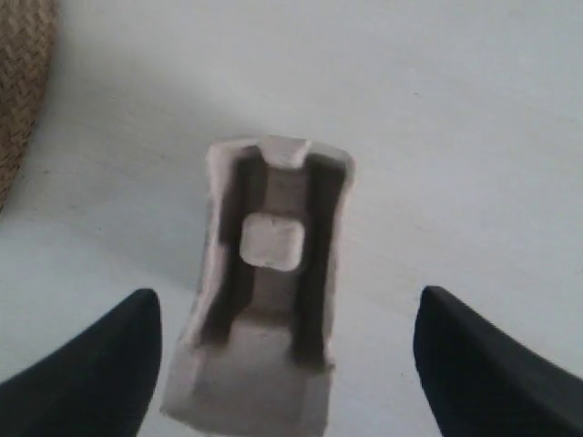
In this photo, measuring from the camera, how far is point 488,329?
0.306 ft

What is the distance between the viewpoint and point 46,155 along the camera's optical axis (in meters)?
0.254

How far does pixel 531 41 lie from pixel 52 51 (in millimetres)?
248

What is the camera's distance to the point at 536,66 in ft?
0.687

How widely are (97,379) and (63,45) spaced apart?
226mm

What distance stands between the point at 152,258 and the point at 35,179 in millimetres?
83

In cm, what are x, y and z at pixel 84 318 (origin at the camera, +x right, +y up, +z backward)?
(-11.4, -6.5, -25.0)

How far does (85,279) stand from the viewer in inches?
9.84

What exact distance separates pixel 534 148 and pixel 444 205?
0.154 feet

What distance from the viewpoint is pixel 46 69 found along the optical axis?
0.248m

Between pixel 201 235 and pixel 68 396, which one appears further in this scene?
pixel 201 235

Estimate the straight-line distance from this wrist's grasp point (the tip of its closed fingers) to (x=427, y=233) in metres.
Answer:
0.119

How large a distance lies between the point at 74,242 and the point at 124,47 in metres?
0.111

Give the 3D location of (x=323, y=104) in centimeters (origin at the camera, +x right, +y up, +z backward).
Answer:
(1.7, 4.8, -22.7)

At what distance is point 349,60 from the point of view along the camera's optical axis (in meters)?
0.225

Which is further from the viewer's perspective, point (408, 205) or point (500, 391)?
point (408, 205)

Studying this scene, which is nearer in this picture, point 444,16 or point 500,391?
point 500,391

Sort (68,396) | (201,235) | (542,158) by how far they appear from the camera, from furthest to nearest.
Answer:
(201,235) > (542,158) > (68,396)

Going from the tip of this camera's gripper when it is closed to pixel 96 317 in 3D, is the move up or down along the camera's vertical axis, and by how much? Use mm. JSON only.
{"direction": "down", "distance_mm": 33}

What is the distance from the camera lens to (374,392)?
0.221 m

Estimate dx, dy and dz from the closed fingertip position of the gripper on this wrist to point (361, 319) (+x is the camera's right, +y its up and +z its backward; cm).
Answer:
(3.5, -2.7, -10.2)

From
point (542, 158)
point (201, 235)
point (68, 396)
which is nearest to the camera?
point (68, 396)

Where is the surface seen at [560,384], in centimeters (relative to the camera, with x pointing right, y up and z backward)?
(4.4, -3.0, -7.3)

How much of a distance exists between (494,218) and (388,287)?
0.059 metres

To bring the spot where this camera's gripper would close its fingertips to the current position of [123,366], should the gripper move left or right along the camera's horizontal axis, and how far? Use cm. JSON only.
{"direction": "left", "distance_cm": 3.5}

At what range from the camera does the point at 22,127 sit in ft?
0.796

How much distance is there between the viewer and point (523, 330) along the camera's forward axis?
208 millimetres
